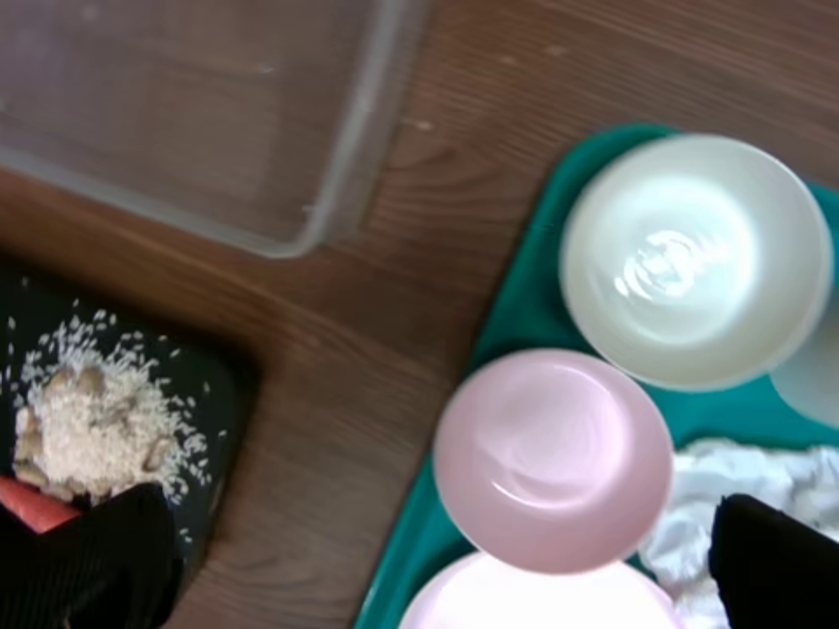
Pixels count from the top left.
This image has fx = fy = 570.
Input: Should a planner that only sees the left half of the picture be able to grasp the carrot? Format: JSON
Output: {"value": "yes"}
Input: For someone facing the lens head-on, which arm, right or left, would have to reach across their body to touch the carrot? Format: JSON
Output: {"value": "left"}
